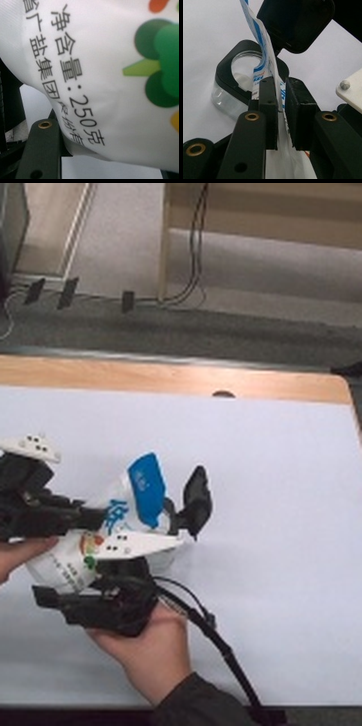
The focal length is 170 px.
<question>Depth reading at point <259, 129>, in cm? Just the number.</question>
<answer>6.6</answer>
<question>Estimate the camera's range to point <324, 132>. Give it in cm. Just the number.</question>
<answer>6.5</answer>
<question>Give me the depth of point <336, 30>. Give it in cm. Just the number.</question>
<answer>45.3</answer>
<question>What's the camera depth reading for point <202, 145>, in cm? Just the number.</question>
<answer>5.9</answer>
